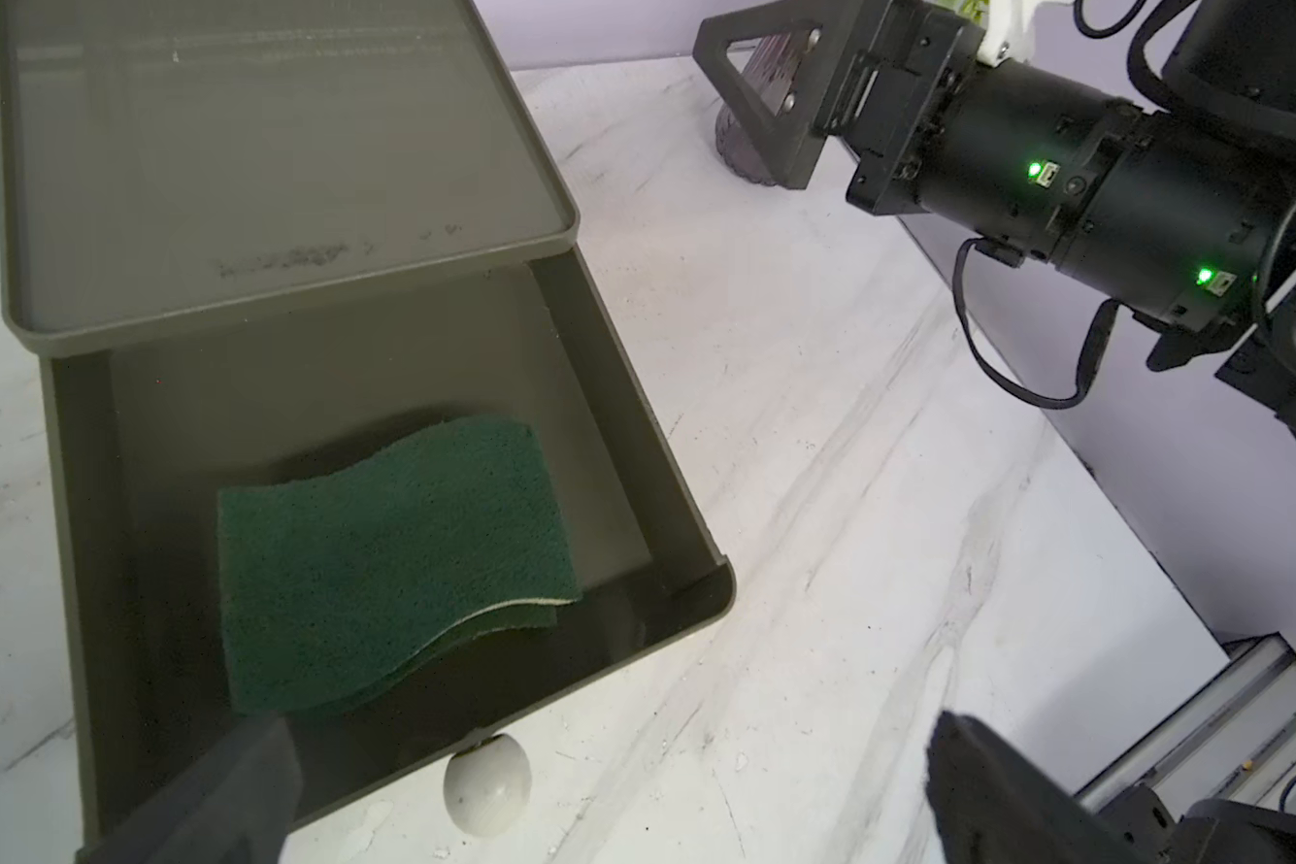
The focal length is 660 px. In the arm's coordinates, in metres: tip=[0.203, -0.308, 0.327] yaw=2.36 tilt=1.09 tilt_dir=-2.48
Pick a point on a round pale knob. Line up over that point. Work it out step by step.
Round pale knob: at (489, 773)
Where the gripper would land: (517, 813)
Error right in the picture ~ -0.011 m
Error up in the picture ~ 0.011 m
Picture right, in the arm's axes = (cos(yaw), sin(yaw)) = (cos(2.36), sin(2.36)) = (-0.710, 0.704)
Picture up, in the arm's axes = (-sin(yaw), cos(yaw)) = (-0.704, -0.710)
Move = error right * picture right + error up * picture up = -0.011 * (-0.710, 0.704) + 0.011 * (-0.704, -0.710) = (0.000, -0.016) m
New position = tip + move = (0.203, -0.308) + (0.000, -0.016) = (0.203, -0.324) m
Distance to move = sqrt(0.000**2 + (-0.016)**2) = 0.016 m
Already lined up (within 0.02 m)? 0.016 < 0.02, so yes
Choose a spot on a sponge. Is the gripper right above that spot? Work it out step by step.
Sponge: at (405, 554)
Where the gripper would land: (517, 813)
Error right in the picture ~ -0.046 m
Error up in the picture ~ 0.068 m
Picture right, in the arm's axes = (cos(yaw), sin(yaw)) = (cos(2.36), sin(2.36)) = (-0.710, 0.704)
Picture up, in the arm's axes = (-sin(yaw), cos(yaw)) = (-0.704, -0.710)
Move = error right * picture right + error up * picture up = -0.046 * (-0.710, 0.704) + 0.068 * (-0.704, -0.710) = (-0.015, -0.081) m
New position = tip + move = (0.203, -0.308) + (-0.015, -0.081) = (0.188, -0.389) m
Distance to move = sqrt((-0.015)**2 + (-0.081)**2) = 0.082 m
Lined up (within 0.02 m)? 0.082 >= 0.02, so no
